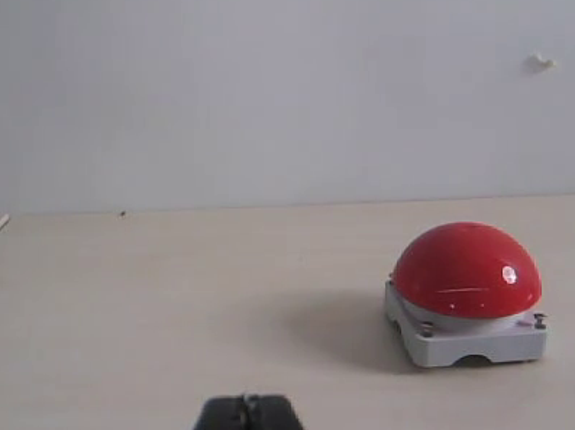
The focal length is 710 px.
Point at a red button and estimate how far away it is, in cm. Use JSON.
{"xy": [464, 270], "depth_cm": 44.3}
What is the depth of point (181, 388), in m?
0.46
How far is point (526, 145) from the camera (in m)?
0.66
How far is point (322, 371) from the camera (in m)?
0.47
